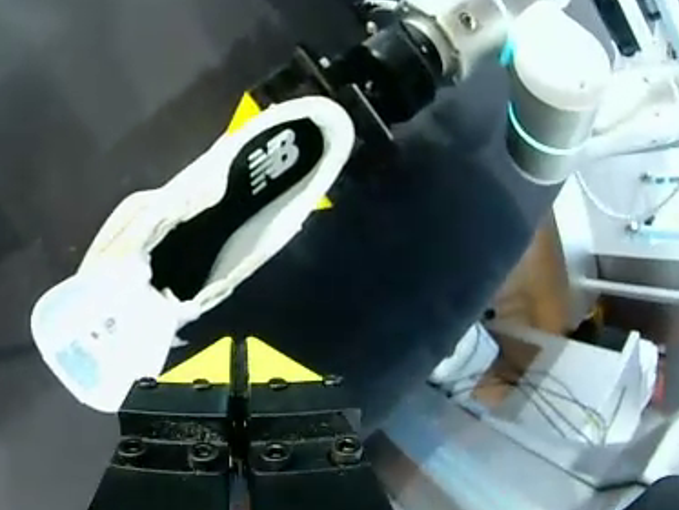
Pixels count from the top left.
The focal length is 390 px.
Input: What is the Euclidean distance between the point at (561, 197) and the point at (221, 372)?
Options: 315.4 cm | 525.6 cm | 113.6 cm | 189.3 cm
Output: 189.3 cm
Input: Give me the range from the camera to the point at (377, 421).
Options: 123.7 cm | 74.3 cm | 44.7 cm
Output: 44.7 cm
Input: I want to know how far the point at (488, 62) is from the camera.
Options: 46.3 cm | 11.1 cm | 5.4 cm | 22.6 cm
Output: 46.3 cm
